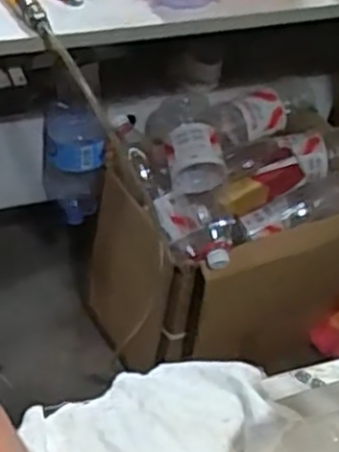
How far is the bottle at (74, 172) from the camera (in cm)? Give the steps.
Edge pixels: (74, 105), (74, 226)
True size ≈ 21.5 cm
Apparent size = 226 - 105 = 121 px
Focal length ≈ 740 px
Distance = focal length · true size / apparent size = 740 · 21.5 / 121 = 131.5 cm
